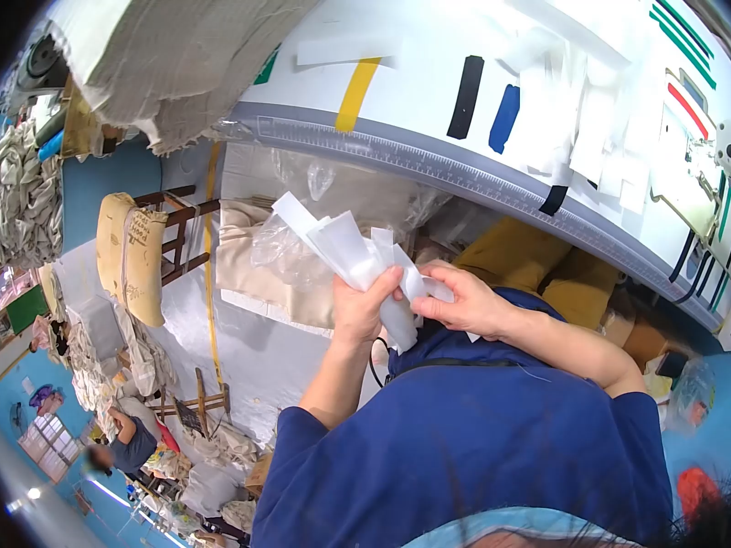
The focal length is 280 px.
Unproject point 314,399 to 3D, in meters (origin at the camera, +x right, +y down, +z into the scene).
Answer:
(-0.073, 0.174, 0.360)

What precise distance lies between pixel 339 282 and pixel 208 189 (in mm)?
1066

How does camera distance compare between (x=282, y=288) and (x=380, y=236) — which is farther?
(x=282, y=288)

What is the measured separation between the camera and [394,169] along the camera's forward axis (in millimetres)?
260

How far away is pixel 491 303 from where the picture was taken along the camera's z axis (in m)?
0.273

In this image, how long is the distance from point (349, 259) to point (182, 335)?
62.13 inches

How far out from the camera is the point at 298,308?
0.610 meters

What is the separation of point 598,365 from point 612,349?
0.094 ft

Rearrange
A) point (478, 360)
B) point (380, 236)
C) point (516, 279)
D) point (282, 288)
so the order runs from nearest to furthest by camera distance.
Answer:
point (380, 236) → point (478, 360) → point (516, 279) → point (282, 288)

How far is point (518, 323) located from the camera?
0.266m

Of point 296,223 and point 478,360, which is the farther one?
point 478,360

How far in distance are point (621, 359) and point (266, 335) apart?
52.95 inches

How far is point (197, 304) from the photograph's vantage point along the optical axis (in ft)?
4.109

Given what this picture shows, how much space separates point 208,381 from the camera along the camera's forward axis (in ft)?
4.894

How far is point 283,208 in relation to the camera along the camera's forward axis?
0.897 feet

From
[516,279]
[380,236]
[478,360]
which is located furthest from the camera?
[516,279]

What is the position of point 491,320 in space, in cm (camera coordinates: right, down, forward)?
(13.0, 4.9, 26.9)

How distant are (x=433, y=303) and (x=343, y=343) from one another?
0.363 ft

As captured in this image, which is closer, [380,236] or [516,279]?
[380,236]

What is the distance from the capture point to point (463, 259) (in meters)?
0.448

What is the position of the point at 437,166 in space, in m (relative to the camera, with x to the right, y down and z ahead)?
(0.063, -0.097, 0.235)

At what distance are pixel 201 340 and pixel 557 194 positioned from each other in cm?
162.5

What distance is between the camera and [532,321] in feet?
0.863
